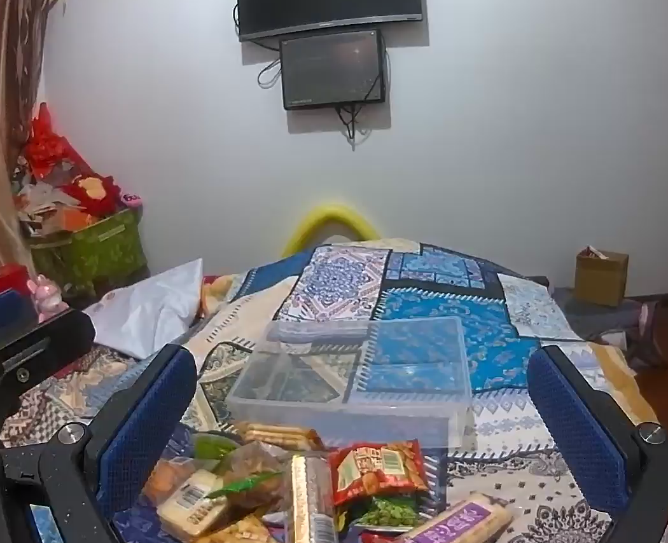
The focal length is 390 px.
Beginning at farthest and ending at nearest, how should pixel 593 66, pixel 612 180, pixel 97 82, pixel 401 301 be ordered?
pixel 97 82 → pixel 612 180 → pixel 593 66 → pixel 401 301

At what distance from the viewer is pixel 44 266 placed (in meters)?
1.460

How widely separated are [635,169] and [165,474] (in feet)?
6.010

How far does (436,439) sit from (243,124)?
1.489m

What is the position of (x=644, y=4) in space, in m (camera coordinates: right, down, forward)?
(1.297, -1.105, 0.965)

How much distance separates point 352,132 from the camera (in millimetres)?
1473

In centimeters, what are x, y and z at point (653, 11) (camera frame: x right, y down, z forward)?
(134.2, -107.9, 96.6)

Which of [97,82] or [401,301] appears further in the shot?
[97,82]

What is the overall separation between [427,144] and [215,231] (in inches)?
39.62

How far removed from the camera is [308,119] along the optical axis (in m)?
1.486

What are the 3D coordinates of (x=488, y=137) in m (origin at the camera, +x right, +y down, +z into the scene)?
(0.592, -0.512, 1.373)

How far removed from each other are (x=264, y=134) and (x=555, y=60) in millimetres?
1227

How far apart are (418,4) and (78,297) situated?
1.815 meters

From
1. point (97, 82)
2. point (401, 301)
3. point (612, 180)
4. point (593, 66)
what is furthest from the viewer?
point (97, 82)

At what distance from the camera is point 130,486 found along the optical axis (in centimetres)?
7.3

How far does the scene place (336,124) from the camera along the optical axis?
58.04 inches

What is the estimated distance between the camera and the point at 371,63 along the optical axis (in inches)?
50.57

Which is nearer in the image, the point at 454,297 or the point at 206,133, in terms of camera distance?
the point at 454,297

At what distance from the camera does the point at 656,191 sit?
4.187ft

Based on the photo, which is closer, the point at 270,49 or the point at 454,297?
the point at 454,297

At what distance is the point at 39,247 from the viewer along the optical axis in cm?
142.2

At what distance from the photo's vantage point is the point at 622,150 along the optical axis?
125.5cm

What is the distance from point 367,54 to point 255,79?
483mm
